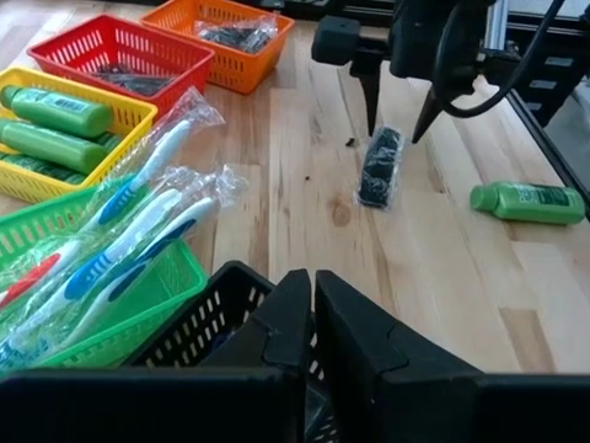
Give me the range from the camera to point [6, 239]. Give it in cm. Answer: 27.0 cm.
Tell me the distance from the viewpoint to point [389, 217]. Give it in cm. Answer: 37.9 cm.
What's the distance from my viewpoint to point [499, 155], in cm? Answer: 46.6 cm.
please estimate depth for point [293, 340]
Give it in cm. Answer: 6.7 cm.
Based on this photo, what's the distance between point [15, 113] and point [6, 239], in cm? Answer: 14.4 cm.
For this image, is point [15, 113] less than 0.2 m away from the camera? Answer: No.
